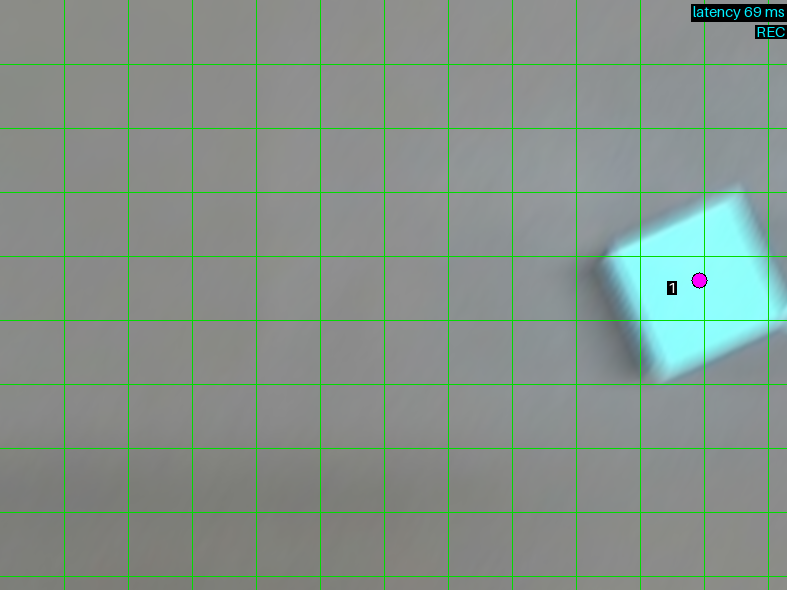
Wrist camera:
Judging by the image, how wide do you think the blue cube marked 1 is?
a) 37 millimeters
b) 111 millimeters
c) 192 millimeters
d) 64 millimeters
d
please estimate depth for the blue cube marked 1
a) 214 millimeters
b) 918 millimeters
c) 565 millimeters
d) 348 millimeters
c
